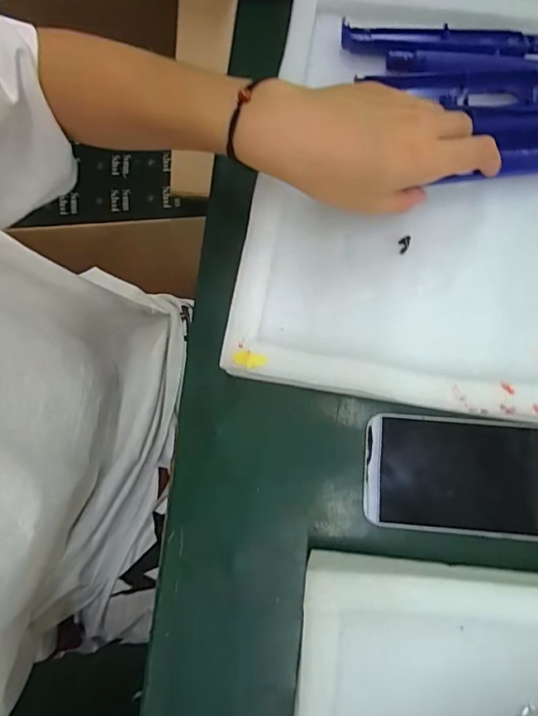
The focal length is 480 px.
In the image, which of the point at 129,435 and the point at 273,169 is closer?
the point at 273,169

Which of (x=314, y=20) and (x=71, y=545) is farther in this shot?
(x=71, y=545)

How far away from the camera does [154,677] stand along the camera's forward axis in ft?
1.20

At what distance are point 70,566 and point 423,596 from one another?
341 mm

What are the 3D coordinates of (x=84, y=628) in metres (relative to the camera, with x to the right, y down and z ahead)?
(-0.172, 0.254, 0.536)

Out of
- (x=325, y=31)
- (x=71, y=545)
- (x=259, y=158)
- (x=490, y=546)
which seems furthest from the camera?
(x=71, y=545)

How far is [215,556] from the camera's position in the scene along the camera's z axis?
1.208ft

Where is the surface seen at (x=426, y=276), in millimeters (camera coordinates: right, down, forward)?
(125, -67, 356)

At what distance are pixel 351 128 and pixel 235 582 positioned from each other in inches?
12.37

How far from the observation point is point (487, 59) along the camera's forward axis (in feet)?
1.11

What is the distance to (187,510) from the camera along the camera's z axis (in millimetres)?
372

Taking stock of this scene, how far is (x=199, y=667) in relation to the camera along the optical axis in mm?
364

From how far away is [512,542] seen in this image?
33.5 centimetres

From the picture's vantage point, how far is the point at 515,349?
34.2cm

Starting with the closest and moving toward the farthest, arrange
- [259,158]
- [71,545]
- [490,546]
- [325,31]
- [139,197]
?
1. [259,158]
2. [490,546]
3. [325,31]
4. [71,545]
5. [139,197]

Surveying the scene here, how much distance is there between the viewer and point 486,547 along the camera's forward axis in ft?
1.10

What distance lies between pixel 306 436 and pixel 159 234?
0.41 meters

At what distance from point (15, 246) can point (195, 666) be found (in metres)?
0.30

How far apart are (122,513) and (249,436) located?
0.22 m

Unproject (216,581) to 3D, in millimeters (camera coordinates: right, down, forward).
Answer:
(-31, 150, 368)

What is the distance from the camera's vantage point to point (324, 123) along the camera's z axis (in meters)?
0.27

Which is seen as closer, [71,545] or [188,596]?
[188,596]

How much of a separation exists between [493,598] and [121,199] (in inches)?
32.03
